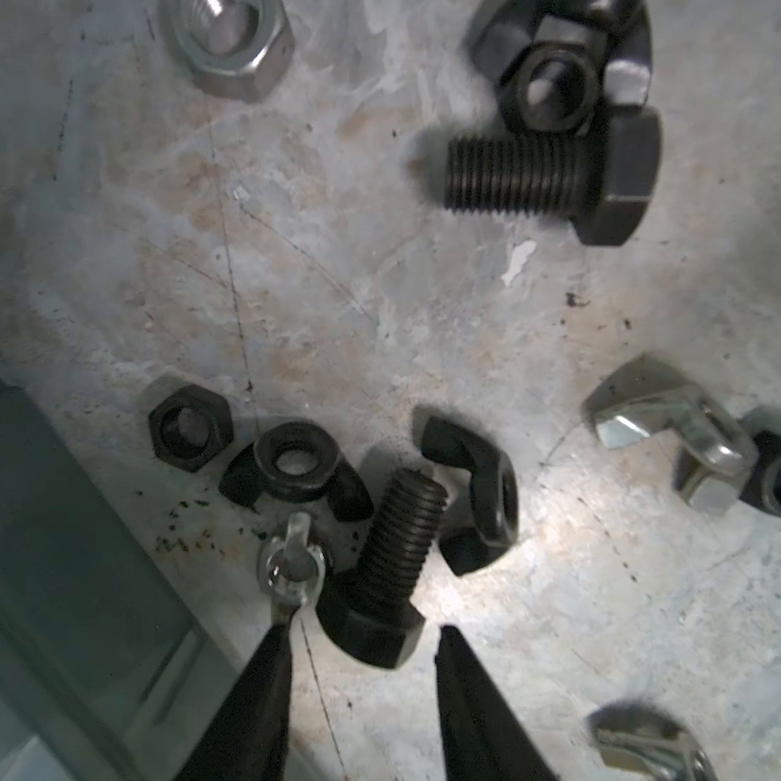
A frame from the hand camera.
In the actual world, the black screw at pixel x=369, y=618 is how far from the black nut at pixel x=189, y=420? Roughly is fine. Answer in a sentence. It comes to 64 mm.
Would a 40 mm slot accommodate the black nut at pixel x=189, y=420 widthwise? Yes
